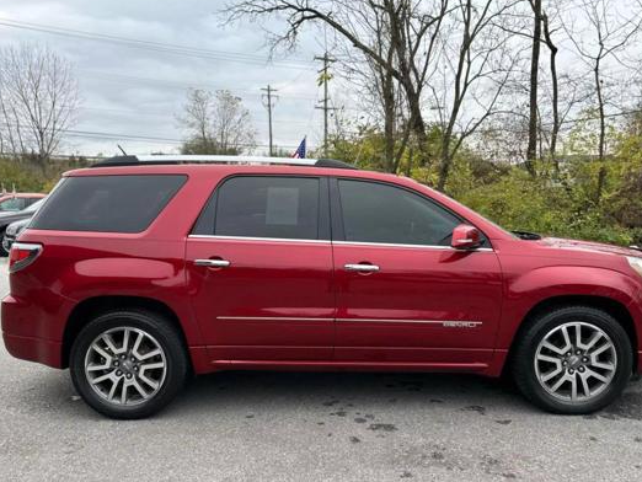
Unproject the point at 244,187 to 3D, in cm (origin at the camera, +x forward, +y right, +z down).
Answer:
(364, -54, -38)

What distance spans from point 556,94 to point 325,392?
1207 centimetres

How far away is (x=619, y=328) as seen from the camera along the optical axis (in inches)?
134

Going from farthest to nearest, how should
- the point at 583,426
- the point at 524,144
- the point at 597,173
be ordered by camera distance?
the point at 524,144, the point at 597,173, the point at 583,426

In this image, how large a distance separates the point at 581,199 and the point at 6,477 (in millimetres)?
11159

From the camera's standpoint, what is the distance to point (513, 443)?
3097 millimetres

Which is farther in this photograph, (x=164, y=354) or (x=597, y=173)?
(x=597, y=173)

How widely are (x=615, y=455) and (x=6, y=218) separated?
1516cm

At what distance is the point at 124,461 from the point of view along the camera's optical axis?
2.97 m

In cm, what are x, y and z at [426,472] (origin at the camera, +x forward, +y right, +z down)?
(279, 59, 129)

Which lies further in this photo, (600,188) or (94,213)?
(600,188)

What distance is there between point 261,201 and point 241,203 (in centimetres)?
14

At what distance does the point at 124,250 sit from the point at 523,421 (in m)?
2.95

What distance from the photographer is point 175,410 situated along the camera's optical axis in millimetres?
3686

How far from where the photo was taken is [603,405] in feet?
11.4

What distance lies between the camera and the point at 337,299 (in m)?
3.42

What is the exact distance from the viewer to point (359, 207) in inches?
142

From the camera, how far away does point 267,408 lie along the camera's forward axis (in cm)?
367

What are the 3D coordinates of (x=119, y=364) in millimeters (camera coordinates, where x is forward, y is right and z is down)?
(3535, -1388, 856)

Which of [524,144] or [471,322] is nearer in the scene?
[471,322]

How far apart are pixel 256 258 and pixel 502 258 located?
1.68 meters

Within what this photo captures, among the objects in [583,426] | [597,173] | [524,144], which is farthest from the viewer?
[524,144]

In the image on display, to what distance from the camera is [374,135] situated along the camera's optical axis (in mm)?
14401
